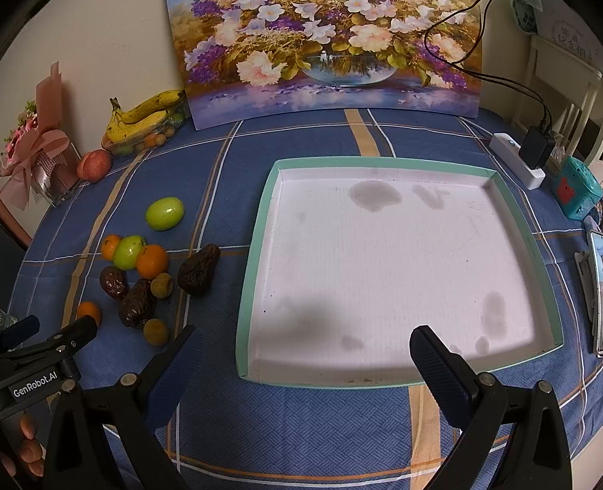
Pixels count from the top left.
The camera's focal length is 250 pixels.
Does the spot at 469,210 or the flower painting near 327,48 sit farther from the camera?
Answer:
the flower painting near 327,48
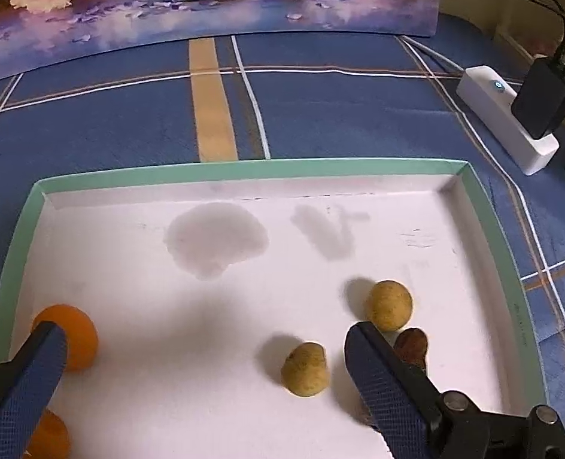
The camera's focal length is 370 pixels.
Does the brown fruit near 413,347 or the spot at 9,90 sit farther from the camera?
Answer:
the spot at 9,90
